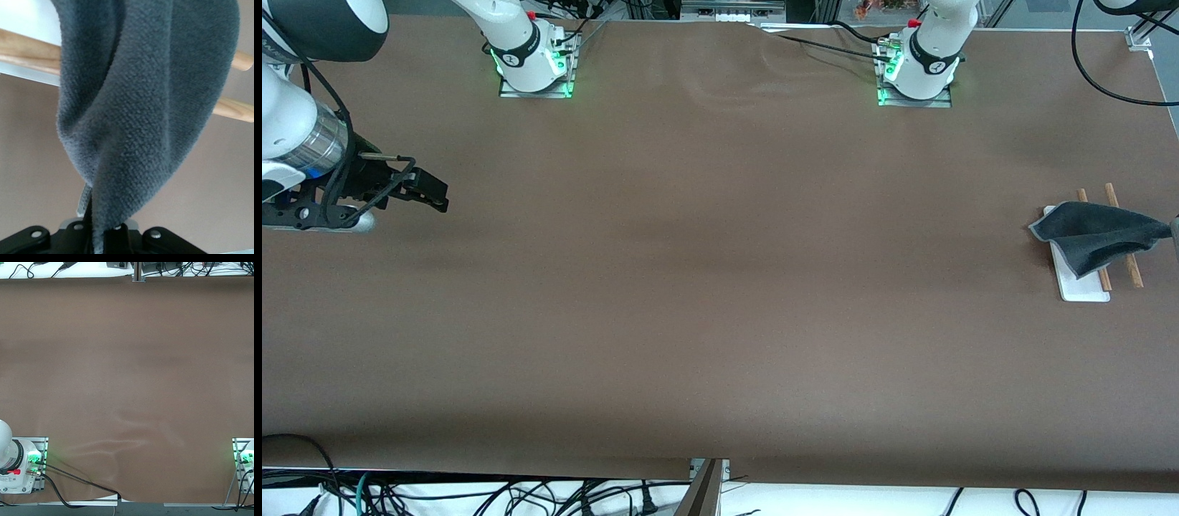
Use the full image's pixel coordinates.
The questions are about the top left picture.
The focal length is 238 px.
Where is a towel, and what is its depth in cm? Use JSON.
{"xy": [146, 91], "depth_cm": 10.7}
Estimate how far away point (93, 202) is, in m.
0.112
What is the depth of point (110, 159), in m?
0.107
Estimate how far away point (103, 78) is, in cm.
12.2
